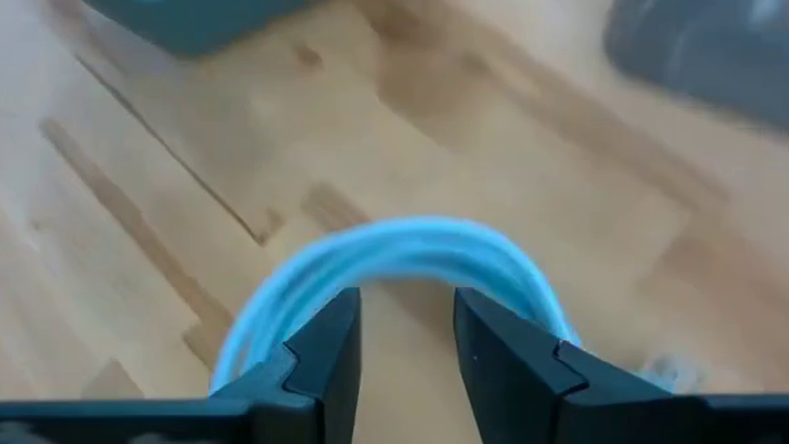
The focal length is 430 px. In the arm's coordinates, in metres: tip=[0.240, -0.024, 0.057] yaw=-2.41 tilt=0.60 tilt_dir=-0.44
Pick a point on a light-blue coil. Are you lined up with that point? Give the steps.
Light-blue coil: at (392, 271)
Going straight down, the gripper lands at: (448, 313)
Error right in the image ≈ -0.024 m
Error up in the image ≈ 0.017 m
Image right, in the arm's axes = (cos(yaw), sin(yaw)) = (cos(-2.41), sin(-2.41)) = (-0.744, -0.668)
Image up, in the arm's axes = (-sin(yaw), cos(yaw)) = (0.668, -0.744)
Move = error right × image right + error up × image up = -0.024 × (-0.744, -0.668) + 0.017 × (0.668, -0.744) = (0.029, 0.003) m
New position = tip + move = (0.240, -0.024) + (0.029, 0.003) = (0.269, -0.021) m
Length of the move = √(0.029² + 0.003²) = 0.029 m
Lined up (within 0.02 m)? 0.029 ≥ 0.02, so no
